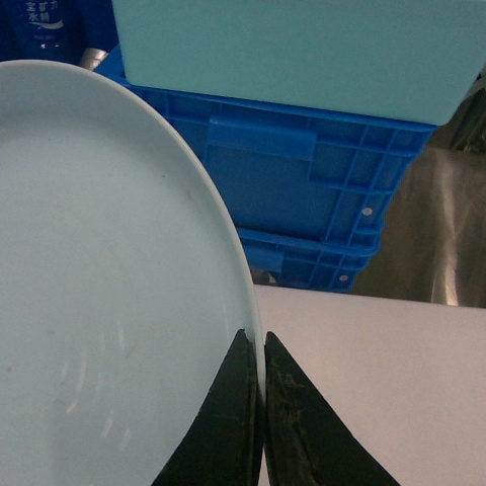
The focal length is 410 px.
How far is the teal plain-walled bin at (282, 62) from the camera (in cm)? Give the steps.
Real size ≈ 29.4 cm
Edges: (125, 62), (483, 62)
Apparent size = 483 − 125 = 358 px
Distance = focal length × real size ÷ apparent size = 410 × 29.4 ÷ 358 = 33.7 cm
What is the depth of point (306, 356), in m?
0.43
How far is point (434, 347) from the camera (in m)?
0.44
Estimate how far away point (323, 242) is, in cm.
47.2
